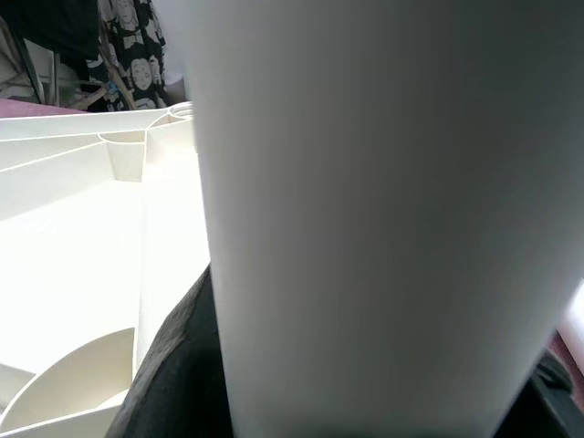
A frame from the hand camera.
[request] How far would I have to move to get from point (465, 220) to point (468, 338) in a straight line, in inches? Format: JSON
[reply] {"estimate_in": 0.9}
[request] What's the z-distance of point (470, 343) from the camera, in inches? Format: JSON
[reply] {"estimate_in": 2.4}
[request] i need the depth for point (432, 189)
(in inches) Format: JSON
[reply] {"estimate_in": 1.9}
